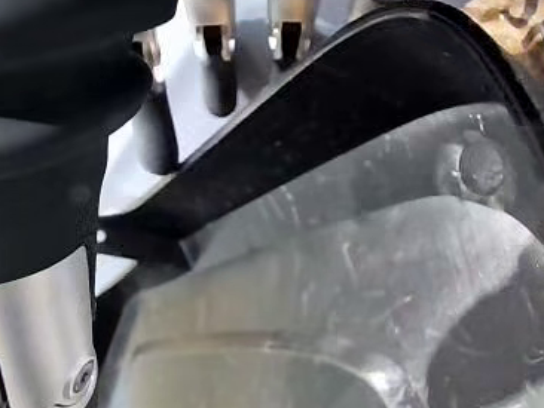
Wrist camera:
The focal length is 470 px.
1. Where along the depth axis is the spot at (79, 362), counting from the camera? (Unit: cm)
Depth: 8.9 cm.
2. I wonder if the spot at (155, 0) is further away from the camera than the spot at (58, 346). (Y/N)
N
3. Which lies at a shorter distance from the camera: the spot at (89, 350) or the spot at (100, 158)?
The spot at (100, 158) sits closer.
4. Tell me which of the spot at (494, 73) and the spot at (40, 178) is more distant from the lens.
The spot at (494, 73) is more distant.
5. distance from the spot at (40, 178) to the spot at (79, 362)? (Unit: cm)
It's about 4.2 cm.
6. Distance of the spot at (100, 158) relative to the spot at (58, 346)? (Unit: cm)
I get 3.6 cm.
